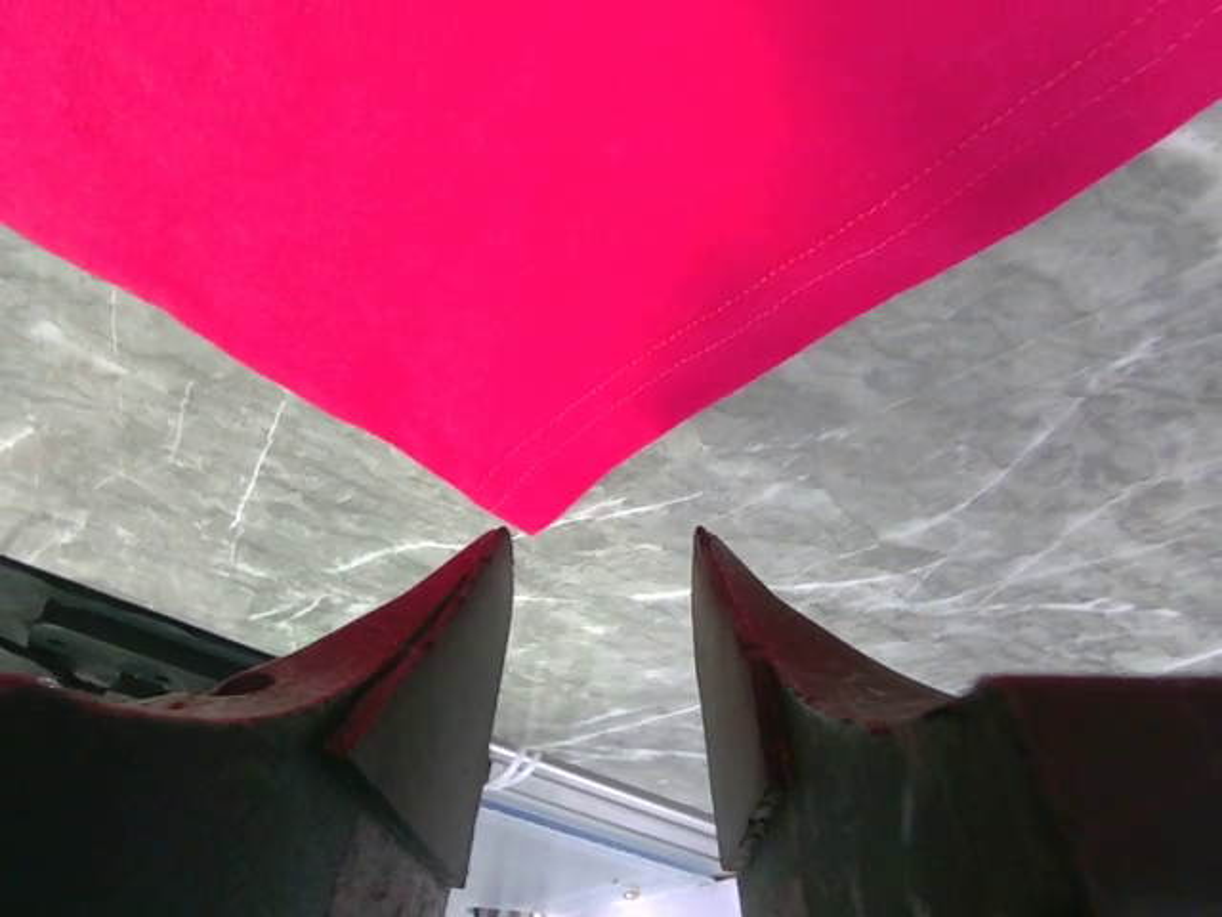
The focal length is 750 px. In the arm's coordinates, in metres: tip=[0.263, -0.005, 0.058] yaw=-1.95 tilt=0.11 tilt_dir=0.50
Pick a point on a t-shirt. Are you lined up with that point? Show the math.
T-shirt: pixel (573, 211)
Spot straight below the gripper: (621, 391)
Offset right in the picture: about -0.010 m
Offset up in the picture: about 0.047 m
Picture right, in the arm's axes = (cos(yaw), sin(yaw)) = (cos(-1.95), sin(-1.95)) = (-0.370, -0.929)
Picture up, in the arm's axes = (-sin(yaw), cos(yaw)) = (0.929, -0.370)
Move = offset right * picture right + offset up * picture up = -0.010 * (-0.370, -0.929) + 0.047 * (0.929, -0.370) = (0.047, -0.008) m
New position = tip + move = (0.263, -0.005) + (0.047, -0.008) = (0.310, -0.013) m
Length of the move = sqrt(0.047^2 + (-0.008)^2) = 0.048 m
Lined up (within 0.02 m)? 0.048 >= 0.02, so no
